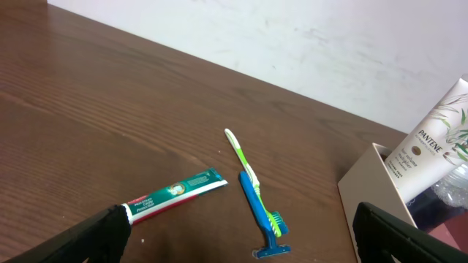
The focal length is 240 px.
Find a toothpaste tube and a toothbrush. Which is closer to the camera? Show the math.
Toothpaste tube: pixel (156, 201), depth ≈ 24.0 cm
Toothbrush: pixel (276, 223), depth ≈ 27.4 cm
Compare the depths: 24.0 < 27.4
Answer: toothpaste tube
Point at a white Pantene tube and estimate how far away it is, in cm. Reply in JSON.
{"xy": [431, 152], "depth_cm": 24.9}
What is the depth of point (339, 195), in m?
0.36
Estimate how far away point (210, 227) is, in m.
0.26
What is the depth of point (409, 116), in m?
0.60
